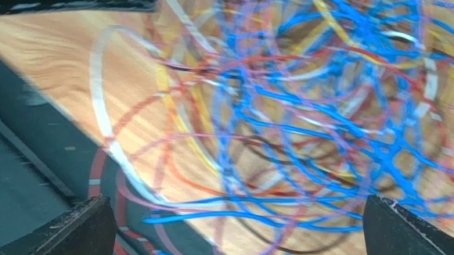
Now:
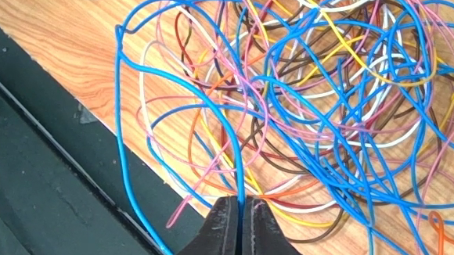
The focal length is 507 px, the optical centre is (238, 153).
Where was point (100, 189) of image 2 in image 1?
[55, 179]
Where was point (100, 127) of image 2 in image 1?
[53, 110]
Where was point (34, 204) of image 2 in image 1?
out of view
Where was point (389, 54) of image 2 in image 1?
[378, 30]
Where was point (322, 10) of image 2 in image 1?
out of view
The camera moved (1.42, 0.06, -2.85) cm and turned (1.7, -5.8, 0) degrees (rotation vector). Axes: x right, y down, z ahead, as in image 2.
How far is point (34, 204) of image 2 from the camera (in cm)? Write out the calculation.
Match in image 1: out of view, so can't triangulate
Depth ≈ 35.8 cm
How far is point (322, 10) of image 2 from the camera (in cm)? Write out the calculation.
Match in image 1: out of view, so can't triangulate
Depth ≈ 28.1 cm
